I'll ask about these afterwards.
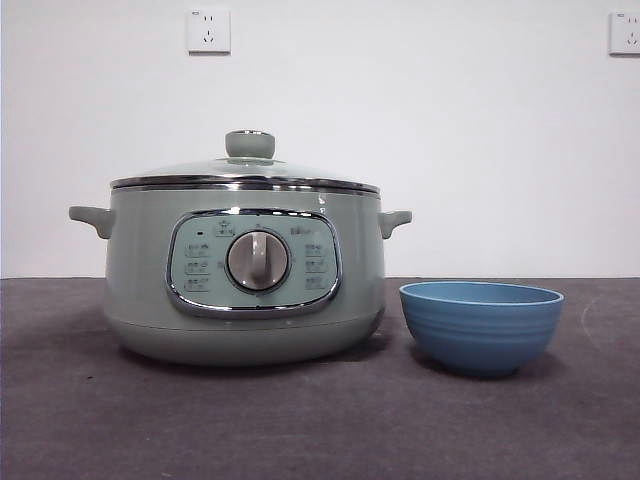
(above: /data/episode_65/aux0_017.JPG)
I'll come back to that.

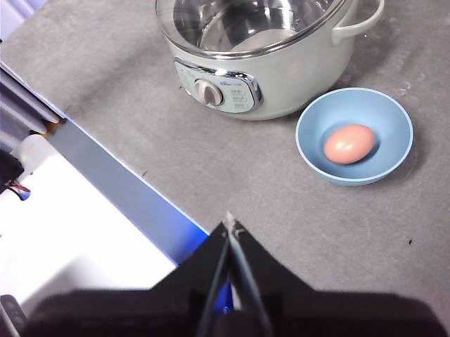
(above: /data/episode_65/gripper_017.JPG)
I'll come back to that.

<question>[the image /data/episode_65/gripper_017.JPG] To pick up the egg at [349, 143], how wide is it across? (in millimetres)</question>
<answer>58</answer>
